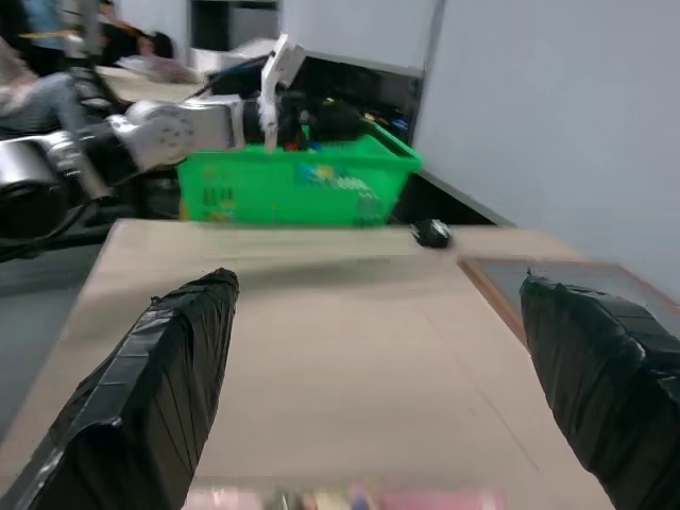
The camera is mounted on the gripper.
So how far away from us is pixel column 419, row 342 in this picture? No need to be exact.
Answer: 44 cm
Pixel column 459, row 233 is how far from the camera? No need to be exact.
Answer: 71 cm
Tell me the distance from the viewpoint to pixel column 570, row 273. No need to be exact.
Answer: 58 cm
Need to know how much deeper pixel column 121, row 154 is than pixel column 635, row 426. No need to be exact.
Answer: 33 cm
